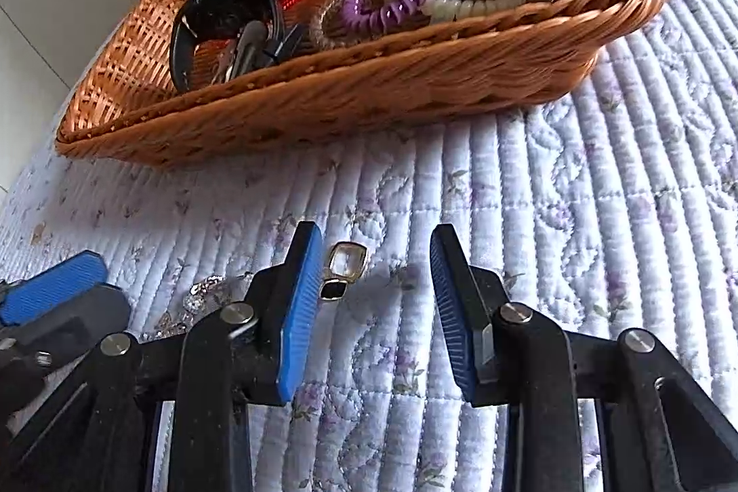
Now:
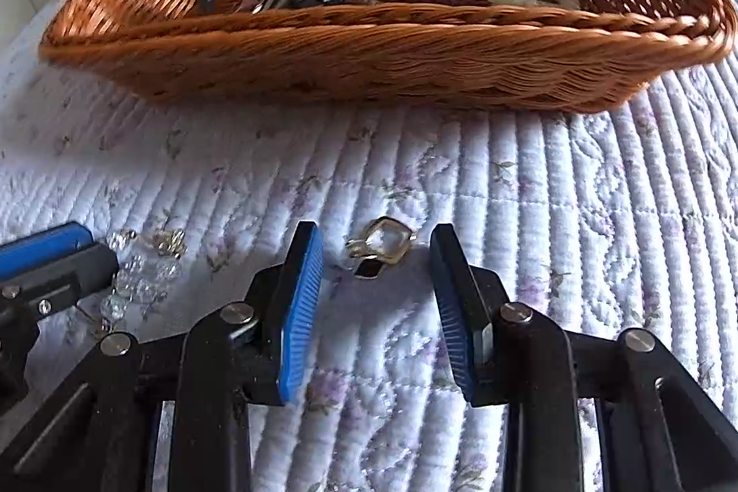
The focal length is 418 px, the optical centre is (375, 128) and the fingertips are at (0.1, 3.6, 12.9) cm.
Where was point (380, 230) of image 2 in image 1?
[343, 254]
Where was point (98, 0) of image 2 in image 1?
[98, 90]
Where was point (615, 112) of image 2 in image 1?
[577, 94]
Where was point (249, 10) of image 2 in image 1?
[223, 74]
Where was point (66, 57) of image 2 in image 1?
[76, 150]
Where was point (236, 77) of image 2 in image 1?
[217, 139]
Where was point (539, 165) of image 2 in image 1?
[491, 168]
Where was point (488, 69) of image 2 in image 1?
[421, 88]
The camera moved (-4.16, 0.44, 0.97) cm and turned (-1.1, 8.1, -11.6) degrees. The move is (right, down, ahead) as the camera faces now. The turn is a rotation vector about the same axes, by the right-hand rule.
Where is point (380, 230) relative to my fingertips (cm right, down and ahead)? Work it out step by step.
Same point in image 1: (343, 254)
Lens distortion: small
Without the rotation = (343, 254) rotated by (1.1, -8.1, 11.6) degrees = (259, 233)
Parallax in x = 259 − 380 = -121 px
Pixels from centre = 259 − 375 = -116 px
Depth = (focal length × move right − pixels from centre × move ahead) / parallax = (418 × (-4.16) − (-116) × 0.97) / (-121) = (-1738.88 − (-112.52)) / (-121) = -1626.36 / (-121) = 13.4 cm
Right of the camera = (x − centre x) × depth / focal length = (380 − 375) × 13.4 / 418 = 0.2 cm
Down from the camera = (y − centre y) × depth / focal length = (230 − 128) × 13.4 / 418 = 3.3 cm
Offset = (right, down, depth) − fingertips = (0.2, 3.3, 13.4) − (0.1, 3.6, 12.9) = (0.1, -0.3, 0.5) cm
Would the fingertips close on that exact spot? maybe
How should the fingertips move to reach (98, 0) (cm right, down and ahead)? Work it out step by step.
Same point in image 1: (98, 90)
Lens distortion: large, but it mostly cancels out here
Without the rotation = (98, 90) rotated by (1.1, -8.1, 11.6) degrees = (19, 9)
Parallax in x = 19 − 98 = -79 px
Pixels from centre = 19 − 375 = -356 px
Depth = (focal length × move right − pixels from centre × move ahead) / parallax = (418 × (-4.16) − (-356) × 0.97) / (-79) = (-1738.88 − (-345.32)) / (-79) = -1393.56 / (-79) = 17.6 cm
Right of the camera ≈ -14.5 cm
Down from the camera ≈ -6.7 cm
Offset = (right, down, depth) − fingertips = (-14.5, -6.7, 17.6) − (0.1, 3.6, 12.9) = (-14.6, -10.3, 4.7) cm
Would the fingertips close on that exact spot? no
